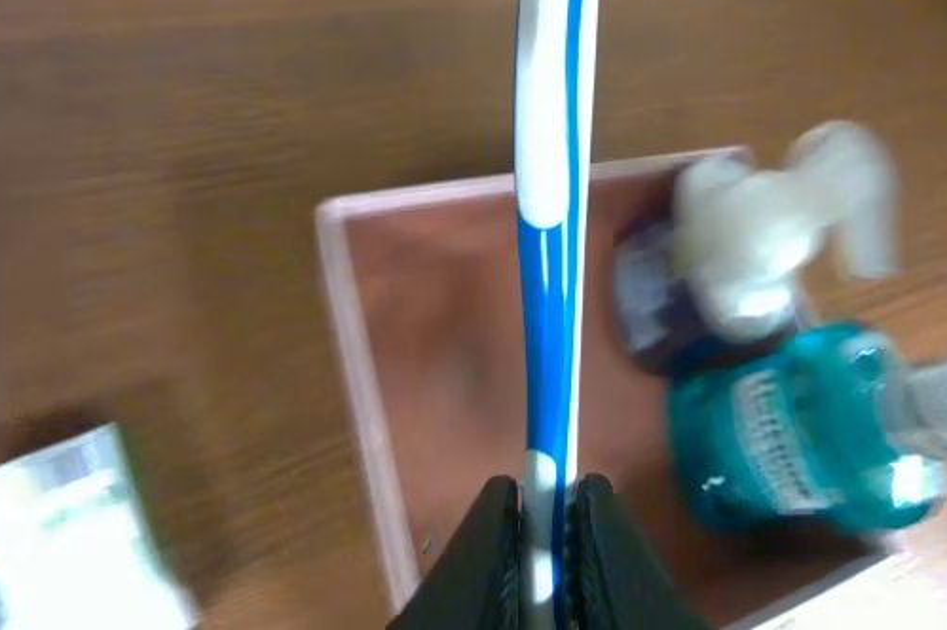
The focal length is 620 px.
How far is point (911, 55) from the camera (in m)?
0.509
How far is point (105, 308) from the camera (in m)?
0.274
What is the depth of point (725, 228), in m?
0.246
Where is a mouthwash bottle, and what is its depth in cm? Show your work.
Position in the image: (820, 431)
Endpoints: (854, 323), (854, 534)
Apparent size = 534 - 323 = 211 px
Actual size ≈ 8.0 cm
Distance from the camera = focal length × actual size / apparent size = 620 × 8.0 / 211 = 23.5 cm
